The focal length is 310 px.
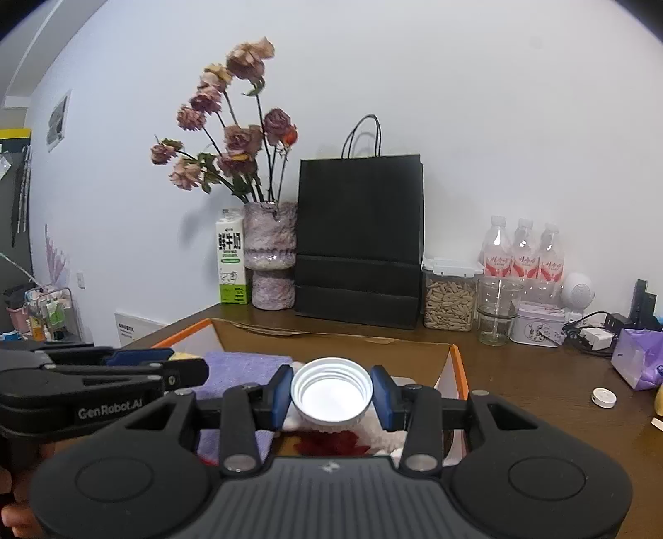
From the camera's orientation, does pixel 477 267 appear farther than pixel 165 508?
Yes

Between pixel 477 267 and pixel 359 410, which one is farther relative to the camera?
pixel 477 267

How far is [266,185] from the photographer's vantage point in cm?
62.5

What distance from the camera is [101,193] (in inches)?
39.86

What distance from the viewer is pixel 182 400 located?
0.08 metres

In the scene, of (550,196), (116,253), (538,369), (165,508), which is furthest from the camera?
(116,253)

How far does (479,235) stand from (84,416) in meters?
0.68

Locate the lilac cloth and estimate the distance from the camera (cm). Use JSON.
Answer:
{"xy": [245, 365], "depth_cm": 28.8}

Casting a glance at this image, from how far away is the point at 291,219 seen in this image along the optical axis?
646 mm

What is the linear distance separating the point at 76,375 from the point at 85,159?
1.59m

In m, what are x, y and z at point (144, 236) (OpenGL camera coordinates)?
(-0.685, 0.226, -0.956)

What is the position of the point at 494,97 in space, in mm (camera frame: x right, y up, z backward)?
(352, 439, -499)

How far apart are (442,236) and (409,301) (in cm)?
17.8

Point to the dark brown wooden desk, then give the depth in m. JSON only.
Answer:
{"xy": [539, 386], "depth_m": 0.352}

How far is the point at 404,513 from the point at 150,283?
3.887 ft

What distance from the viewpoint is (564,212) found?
51.1cm

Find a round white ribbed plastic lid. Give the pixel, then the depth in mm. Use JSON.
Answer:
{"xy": [330, 392], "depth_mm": 139}

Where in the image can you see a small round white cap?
[604, 398]

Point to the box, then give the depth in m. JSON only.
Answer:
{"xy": [454, 361], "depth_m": 0.301}

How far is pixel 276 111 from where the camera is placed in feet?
1.66

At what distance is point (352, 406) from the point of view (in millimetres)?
131

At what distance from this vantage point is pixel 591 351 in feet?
1.40
